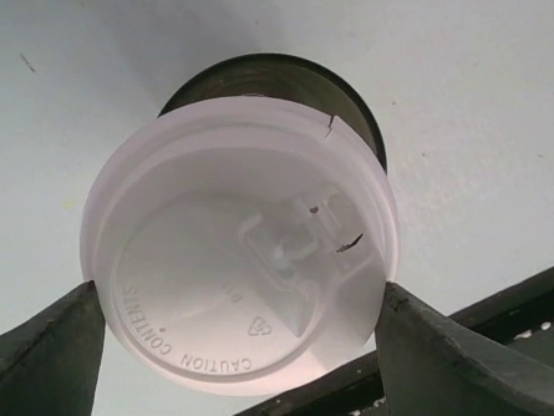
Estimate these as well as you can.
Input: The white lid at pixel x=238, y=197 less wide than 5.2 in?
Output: yep
